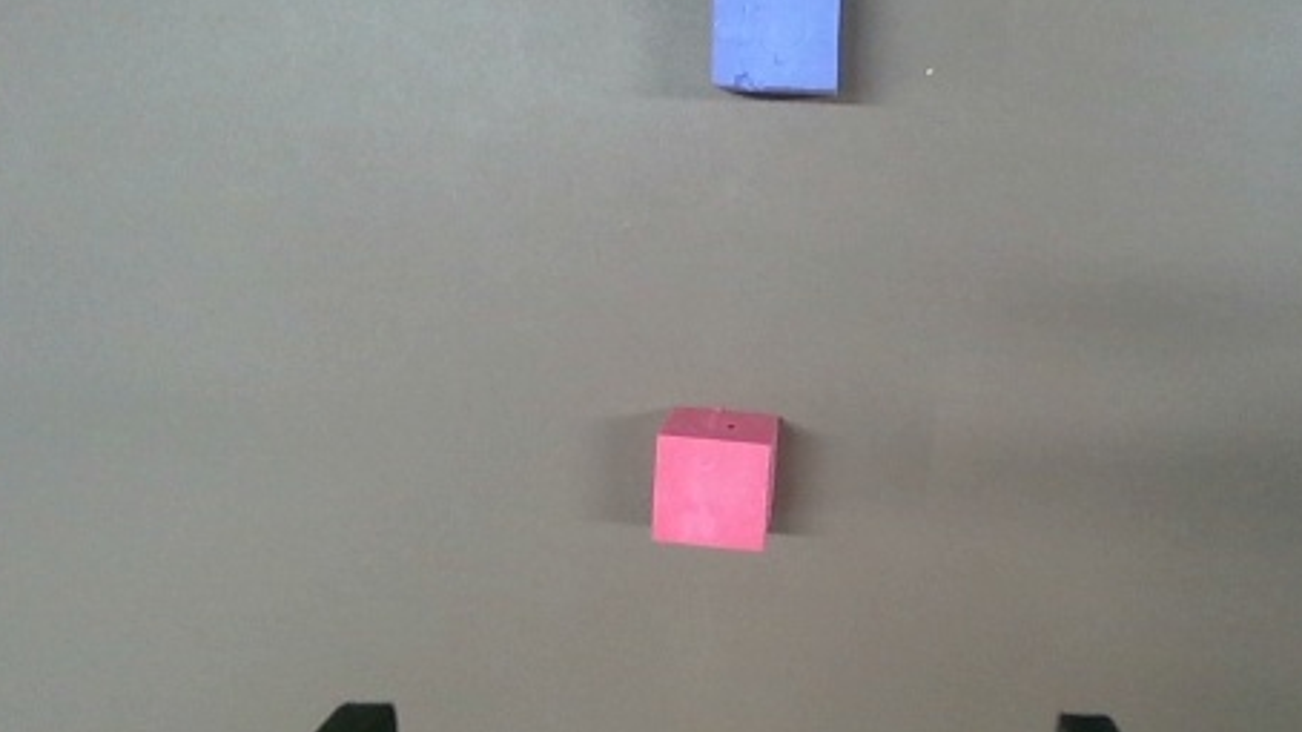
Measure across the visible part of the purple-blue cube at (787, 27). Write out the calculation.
Real size ≈ 6.1 cm
Opposite edges: (712, 25), (838, 29)
Size in the image = sqrt((838 - 712)^2 + (29 - 25)^2) = 126 px
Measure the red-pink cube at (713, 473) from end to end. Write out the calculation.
Real size ≈ 7.1 cm
Opposite edges: (707, 544), (720, 412)
Size in the image = sqrt((720 - 707)^2 + (544 - 412)^2) = 133 px
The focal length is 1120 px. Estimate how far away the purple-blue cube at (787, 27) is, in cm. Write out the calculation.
Distance from the camera = focal length * real size / size in the image = 1120 * 6.1 / 126 = 54.2 cm
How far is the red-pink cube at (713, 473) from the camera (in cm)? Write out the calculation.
Distance from the camera = focal length * real size / size in the image = 1120 * 7.1 / 133 = 59.8 cm
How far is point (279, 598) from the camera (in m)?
0.667
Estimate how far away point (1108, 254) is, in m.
0.608
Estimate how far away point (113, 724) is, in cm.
68.8
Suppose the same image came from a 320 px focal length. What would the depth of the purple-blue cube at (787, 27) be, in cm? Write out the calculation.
Distance from the camera = focal length * real size / size in the image = 320 * 6.1 / 126 = 15.5 cm
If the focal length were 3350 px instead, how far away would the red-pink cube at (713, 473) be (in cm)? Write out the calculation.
Distance from the camera = focal length * real size / size in the image = 3350 * 7.1 / 133 = 178.8 cm
